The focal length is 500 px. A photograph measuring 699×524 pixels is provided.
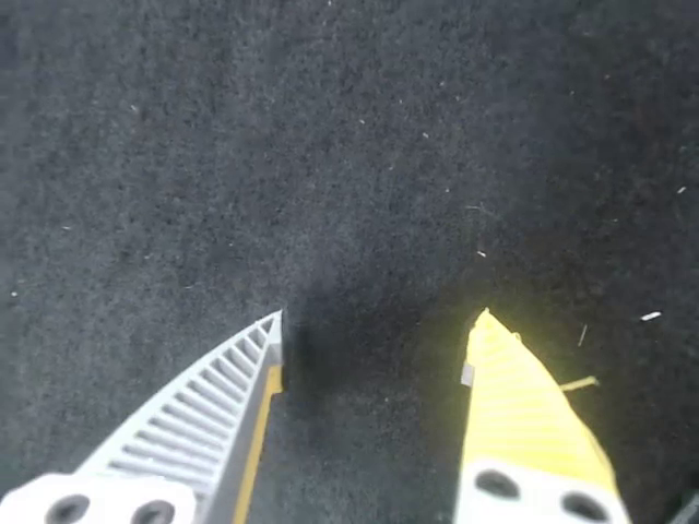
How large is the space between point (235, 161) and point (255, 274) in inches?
1.13

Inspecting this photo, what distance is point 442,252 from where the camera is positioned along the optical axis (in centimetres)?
12.5

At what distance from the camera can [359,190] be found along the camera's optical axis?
124 millimetres

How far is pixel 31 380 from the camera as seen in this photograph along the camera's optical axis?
12.9 centimetres

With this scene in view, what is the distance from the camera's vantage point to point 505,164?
0.123m

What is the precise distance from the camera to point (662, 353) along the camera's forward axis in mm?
126

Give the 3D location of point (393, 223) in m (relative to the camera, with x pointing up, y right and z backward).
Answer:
(0.008, 0.014, -0.124)

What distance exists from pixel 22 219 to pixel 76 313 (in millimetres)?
27

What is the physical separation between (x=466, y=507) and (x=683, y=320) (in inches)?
3.50

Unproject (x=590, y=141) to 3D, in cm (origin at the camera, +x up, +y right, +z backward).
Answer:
(2.8, 6.2, -12.3)

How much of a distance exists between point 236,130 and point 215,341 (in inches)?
2.10

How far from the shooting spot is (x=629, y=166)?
0.123 meters

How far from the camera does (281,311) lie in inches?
4.93

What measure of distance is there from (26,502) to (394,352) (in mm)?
83

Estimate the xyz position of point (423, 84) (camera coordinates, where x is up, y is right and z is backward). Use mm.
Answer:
(42, 21, -122)

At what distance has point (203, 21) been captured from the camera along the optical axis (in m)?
0.122

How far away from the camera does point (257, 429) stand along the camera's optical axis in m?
0.093

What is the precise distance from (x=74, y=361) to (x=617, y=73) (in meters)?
0.154
